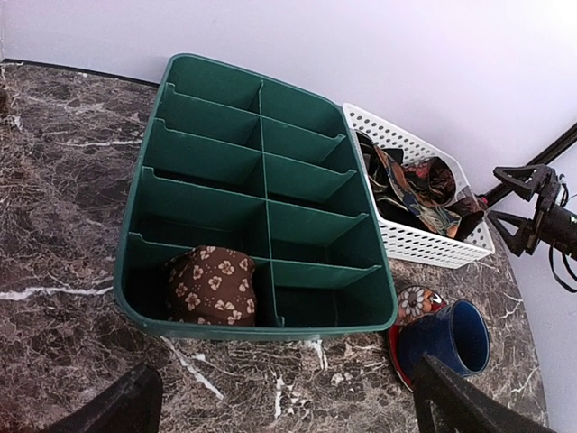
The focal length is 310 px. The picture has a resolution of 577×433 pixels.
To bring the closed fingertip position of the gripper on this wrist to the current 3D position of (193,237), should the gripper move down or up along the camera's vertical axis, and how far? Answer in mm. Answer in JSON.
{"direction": "up", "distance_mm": 34}

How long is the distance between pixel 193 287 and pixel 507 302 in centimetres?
66.1

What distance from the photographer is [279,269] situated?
10.52 inches

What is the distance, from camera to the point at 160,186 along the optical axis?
0.810ft

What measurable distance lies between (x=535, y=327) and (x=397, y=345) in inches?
21.65

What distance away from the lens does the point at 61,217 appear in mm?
246

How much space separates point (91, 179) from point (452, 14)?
525 mm

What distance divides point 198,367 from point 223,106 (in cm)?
26.4

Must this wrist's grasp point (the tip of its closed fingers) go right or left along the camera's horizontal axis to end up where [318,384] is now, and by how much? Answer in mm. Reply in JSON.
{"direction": "right", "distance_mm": 36}

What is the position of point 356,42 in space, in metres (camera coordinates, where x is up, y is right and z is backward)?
(0.253, 0.110, -0.390)

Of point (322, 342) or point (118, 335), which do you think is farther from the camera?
point (322, 342)

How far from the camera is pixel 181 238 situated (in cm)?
29.2

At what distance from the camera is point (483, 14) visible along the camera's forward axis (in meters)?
0.33

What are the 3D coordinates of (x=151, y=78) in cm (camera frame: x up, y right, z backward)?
(20.8, -19.1, -40.1)

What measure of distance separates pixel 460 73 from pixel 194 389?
1.927 feet

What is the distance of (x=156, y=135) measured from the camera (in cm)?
27.2

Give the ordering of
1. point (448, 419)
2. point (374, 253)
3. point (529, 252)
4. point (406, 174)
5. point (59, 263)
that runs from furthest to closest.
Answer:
point (406, 174) → point (529, 252) → point (374, 253) → point (59, 263) → point (448, 419)

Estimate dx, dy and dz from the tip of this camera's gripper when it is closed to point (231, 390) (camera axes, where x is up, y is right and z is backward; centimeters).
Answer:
(-9.7, -4.6, -14.9)

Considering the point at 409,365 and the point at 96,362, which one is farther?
the point at 409,365

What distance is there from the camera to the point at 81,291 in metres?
0.23

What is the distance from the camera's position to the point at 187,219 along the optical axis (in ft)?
0.96

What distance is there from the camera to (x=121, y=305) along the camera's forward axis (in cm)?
16.4

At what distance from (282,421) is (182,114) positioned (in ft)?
1.09

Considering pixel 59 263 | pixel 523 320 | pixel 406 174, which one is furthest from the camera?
pixel 523 320

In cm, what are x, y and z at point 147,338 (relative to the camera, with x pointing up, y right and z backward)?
(-10.3, -11.3, -23.3)

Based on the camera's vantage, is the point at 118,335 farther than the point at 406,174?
No

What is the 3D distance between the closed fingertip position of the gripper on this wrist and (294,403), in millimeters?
206
